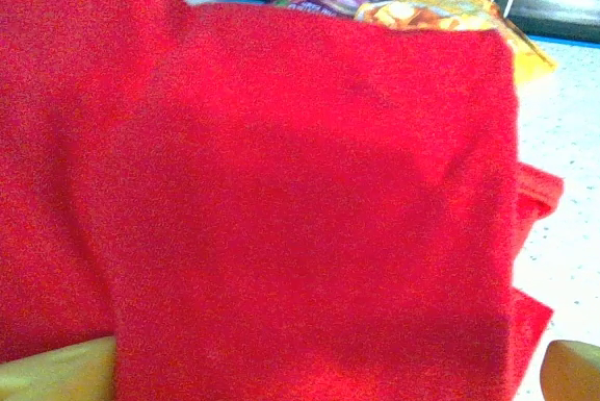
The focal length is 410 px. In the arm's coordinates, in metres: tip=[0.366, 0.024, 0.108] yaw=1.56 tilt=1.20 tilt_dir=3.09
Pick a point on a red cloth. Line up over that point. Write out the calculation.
Red cloth: at (266, 196)
Spot straight below the gripper: (337, 367)
Error right in the picture ≈ -0.020 m
Error up in the picture ≈ 0.042 m
Picture right, in the arm's axes = (cos(yaw), sin(yaw)) = (cos(1.56), sin(1.56)) = (0.011, 1.000)
Picture up, in the arm's axes = (-sin(yaw), cos(yaw)) = (-1.000, 0.011)
Move = error right * picture right + error up * picture up = -0.020 * (0.011, 1.000) + 0.042 * (-1.000, 0.011) = (-0.042, -0.020) m
Target = tip + move = (0.366, 0.024) + (-0.042, -0.020) = (0.324, 0.004) m
Distance to move = sqrt((-0.042)^2 + (-0.020)^2) = 0.047 m
Lined up already (within 0.02 m)? 0.047 >= 0.02, so no
